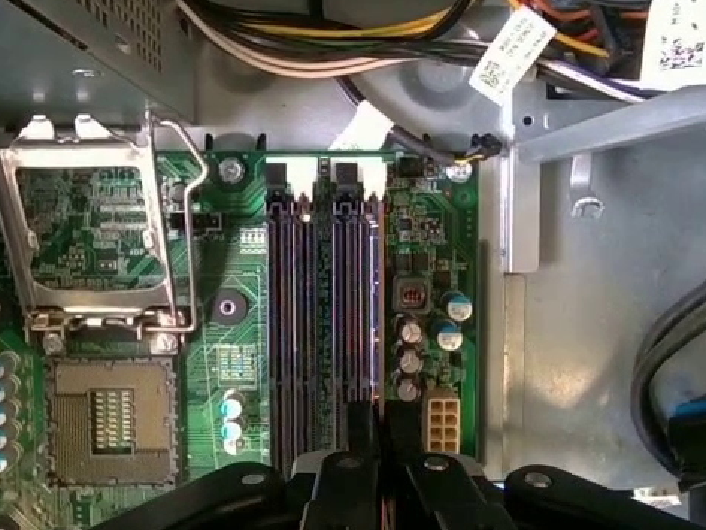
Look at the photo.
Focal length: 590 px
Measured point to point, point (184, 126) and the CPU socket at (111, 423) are 9.8 centimetres apart.
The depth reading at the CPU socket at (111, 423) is 18.8 centimetres.
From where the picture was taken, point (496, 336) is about 20.5 centimetres away.
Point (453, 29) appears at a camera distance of 18.5 centimetres.
